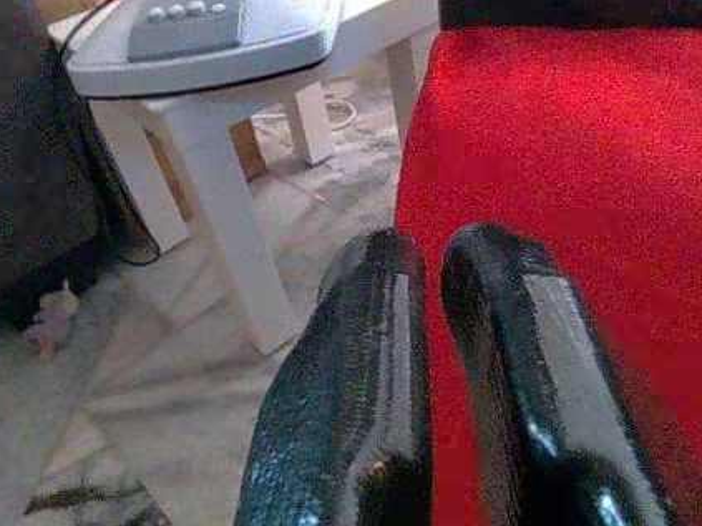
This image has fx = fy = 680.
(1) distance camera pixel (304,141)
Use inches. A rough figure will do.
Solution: 42 in
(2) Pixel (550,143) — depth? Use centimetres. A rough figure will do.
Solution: 25 cm
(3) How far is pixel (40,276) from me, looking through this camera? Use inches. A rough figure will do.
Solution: 36 in
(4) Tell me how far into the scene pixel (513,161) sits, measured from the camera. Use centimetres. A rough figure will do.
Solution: 26 cm
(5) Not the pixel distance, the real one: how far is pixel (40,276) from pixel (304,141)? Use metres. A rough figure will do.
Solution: 0.42 m
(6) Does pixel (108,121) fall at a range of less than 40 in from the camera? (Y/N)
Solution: Y
